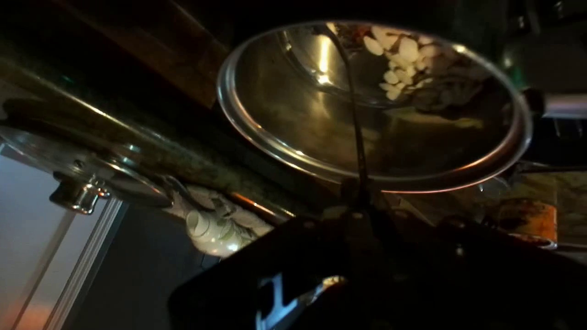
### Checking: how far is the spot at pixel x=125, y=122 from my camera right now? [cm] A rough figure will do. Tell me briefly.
Estimated at 27 cm.

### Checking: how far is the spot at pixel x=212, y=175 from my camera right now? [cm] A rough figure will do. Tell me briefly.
Estimated at 33 cm.

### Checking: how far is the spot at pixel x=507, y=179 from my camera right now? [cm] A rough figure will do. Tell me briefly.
Estimated at 42 cm.

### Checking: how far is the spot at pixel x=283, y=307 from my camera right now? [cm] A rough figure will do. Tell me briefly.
Estimated at 11 cm.

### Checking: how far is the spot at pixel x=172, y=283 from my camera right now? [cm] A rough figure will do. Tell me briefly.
Estimated at 231 cm.

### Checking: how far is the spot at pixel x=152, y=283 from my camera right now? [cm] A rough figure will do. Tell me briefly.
Estimated at 213 cm.

